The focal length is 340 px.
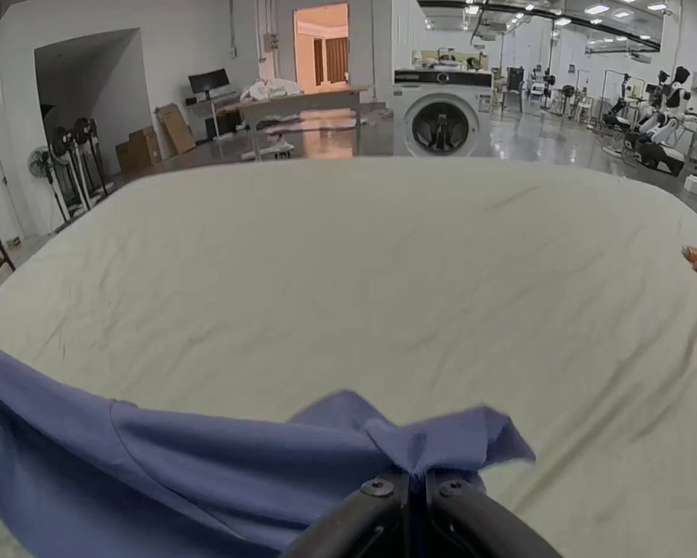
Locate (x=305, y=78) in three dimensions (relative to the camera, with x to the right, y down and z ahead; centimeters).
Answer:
(-113.1, -435.8, 670.2)

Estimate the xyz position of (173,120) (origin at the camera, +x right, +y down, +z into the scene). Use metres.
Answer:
(-2.944, -2.582, 4.820)

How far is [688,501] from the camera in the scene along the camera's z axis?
0.428 ft

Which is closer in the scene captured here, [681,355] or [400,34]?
[681,355]

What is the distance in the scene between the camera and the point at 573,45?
17.201 feet

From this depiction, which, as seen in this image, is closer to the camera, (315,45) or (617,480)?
(617,480)

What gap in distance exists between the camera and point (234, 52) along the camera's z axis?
18.049 ft

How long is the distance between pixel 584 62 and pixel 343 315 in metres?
8.618

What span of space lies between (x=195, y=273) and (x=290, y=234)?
16.8 centimetres

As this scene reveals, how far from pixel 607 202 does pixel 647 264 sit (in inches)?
11.12

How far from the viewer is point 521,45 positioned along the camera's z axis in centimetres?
572.0

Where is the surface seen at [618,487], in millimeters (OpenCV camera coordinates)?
(204, 162, 169)

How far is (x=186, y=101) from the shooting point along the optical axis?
5.116 meters

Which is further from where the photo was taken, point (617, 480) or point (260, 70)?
point (260, 70)

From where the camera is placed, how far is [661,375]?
0.238 meters

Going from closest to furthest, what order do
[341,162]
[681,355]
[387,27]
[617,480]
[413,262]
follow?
[617,480] → [681,355] → [413,262] → [341,162] → [387,27]

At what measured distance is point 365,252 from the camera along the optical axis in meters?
0.495

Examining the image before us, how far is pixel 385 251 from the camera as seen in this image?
49.3cm

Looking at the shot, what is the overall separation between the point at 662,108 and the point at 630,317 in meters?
5.165

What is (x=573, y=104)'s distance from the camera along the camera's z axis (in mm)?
5918

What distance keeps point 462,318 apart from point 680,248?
52.9cm

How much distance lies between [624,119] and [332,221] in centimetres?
839.7

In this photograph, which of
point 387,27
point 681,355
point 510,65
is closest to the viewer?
point 681,355
